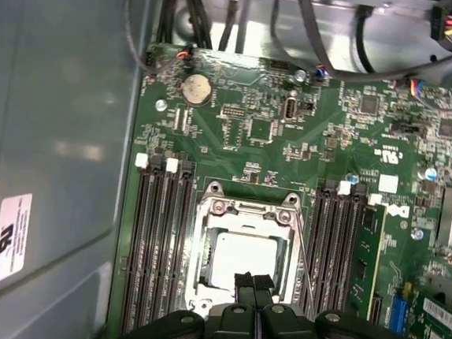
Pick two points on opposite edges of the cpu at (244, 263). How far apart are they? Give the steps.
Actual size ~ 4.5 cm
Edges: (211, 258), (275, 268)
Size in pixels = sqrt((275 - 211)**2 + (268 - 258)**2) = 65 px
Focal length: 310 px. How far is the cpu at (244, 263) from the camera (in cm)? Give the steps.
Distance from the camera = focal length * actual size / size in pixels = 310 * 4.5 / 65 = 21.5 cm
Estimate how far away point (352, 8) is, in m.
0.232
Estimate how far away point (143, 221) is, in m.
0.220
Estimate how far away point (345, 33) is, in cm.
23.4
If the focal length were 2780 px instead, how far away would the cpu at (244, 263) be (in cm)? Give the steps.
Distance from the camera = focal length * actual size / size in pixels = 2780 * 4.5 / 65 = 192.5 cm
